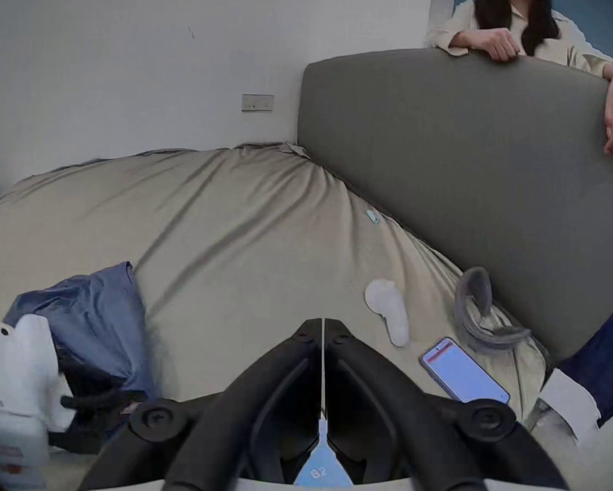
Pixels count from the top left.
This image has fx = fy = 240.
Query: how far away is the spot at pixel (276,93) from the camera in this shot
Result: 44.3 inches
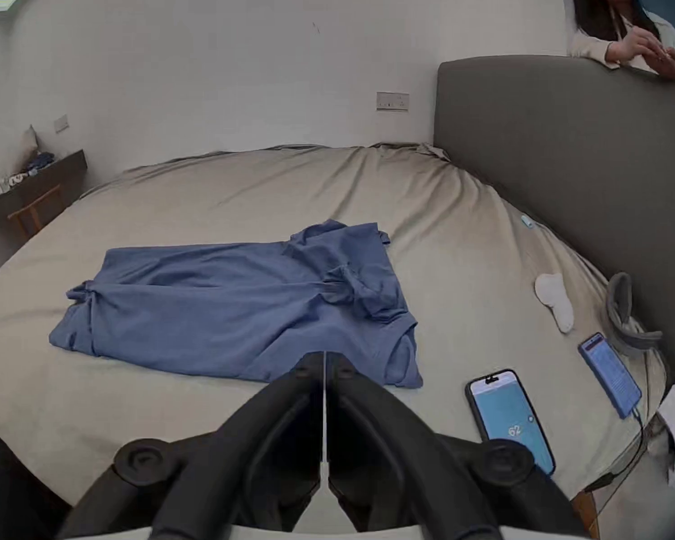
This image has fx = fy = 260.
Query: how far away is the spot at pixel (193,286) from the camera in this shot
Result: 16.4 inches
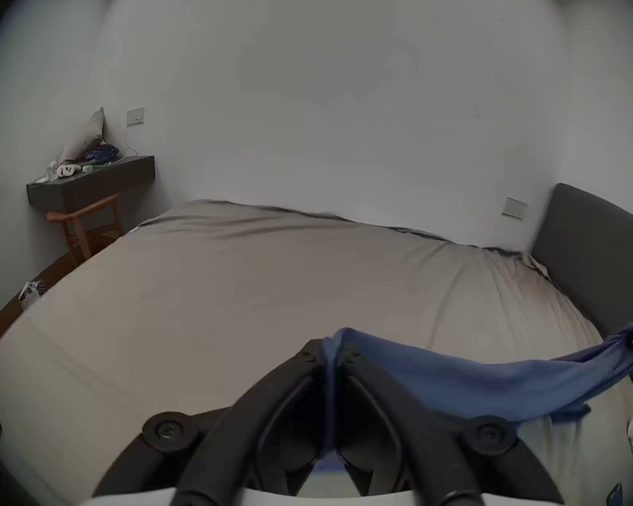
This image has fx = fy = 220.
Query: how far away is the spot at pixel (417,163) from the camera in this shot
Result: 34.3 inches
